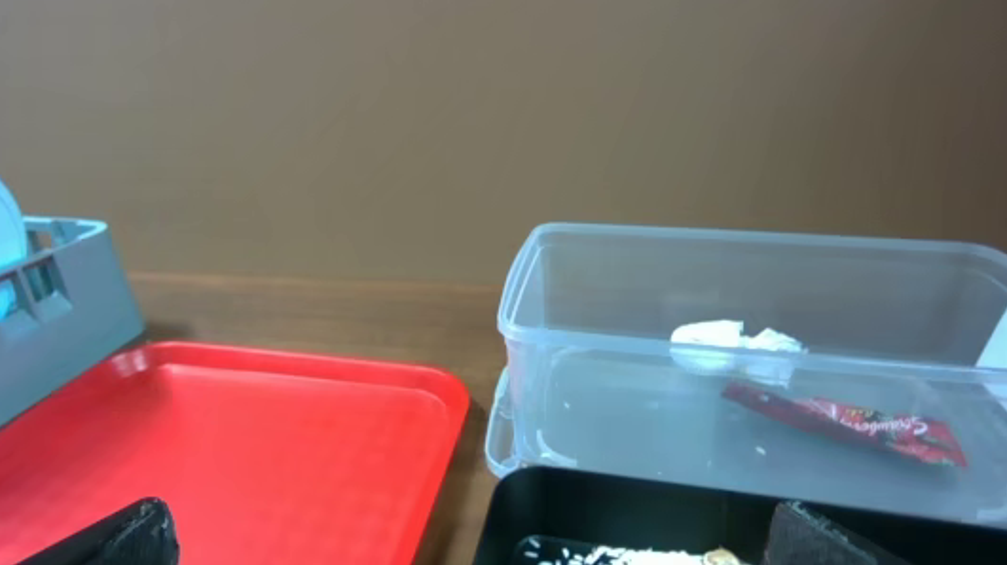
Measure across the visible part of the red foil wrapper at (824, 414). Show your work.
Real size ~ 12.3 cm
Endpoints: (725, 390), (961, 449)
Apparent size = sqrt((961 - 725)**2 + (449 - 390)**2) = 243 px
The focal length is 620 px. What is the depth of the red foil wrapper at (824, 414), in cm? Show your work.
Distance = focal length * real size / apparent size = 620 * 12.3 / 243 = 31.4 cm
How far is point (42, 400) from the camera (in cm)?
46.2
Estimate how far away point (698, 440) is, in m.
0.337
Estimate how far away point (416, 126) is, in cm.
58.4
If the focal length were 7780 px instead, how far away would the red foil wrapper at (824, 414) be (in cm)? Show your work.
Distance = focal length * real size / apparent size = 7780 * 12.3 / 243 = 393.8 cm
